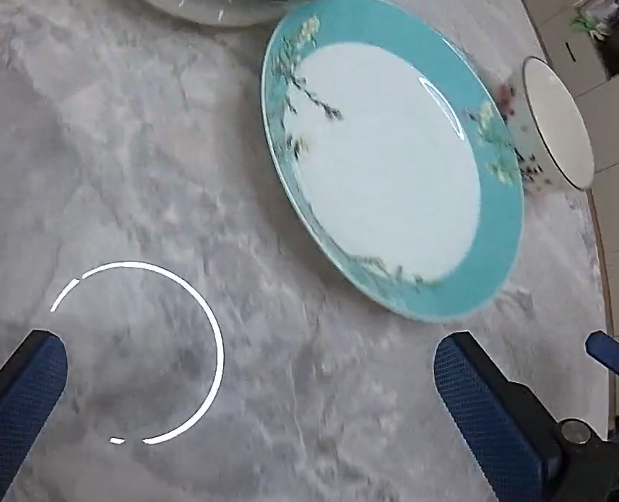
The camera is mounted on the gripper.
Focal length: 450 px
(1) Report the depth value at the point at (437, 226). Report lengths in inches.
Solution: 13.6
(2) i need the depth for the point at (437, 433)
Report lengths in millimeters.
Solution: 309
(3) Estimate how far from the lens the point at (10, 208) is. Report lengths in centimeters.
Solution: 19.2
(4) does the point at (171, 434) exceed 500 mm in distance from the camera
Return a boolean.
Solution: false
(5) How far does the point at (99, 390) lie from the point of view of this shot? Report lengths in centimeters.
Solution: 20.1
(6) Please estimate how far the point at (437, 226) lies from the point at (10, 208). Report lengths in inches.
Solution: 11.5
